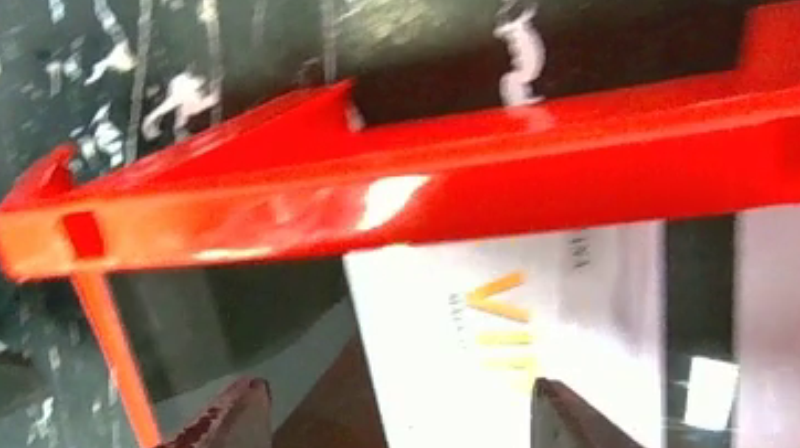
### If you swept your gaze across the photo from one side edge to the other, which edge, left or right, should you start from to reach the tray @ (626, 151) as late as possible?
left

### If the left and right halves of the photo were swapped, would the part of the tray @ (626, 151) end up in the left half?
yes

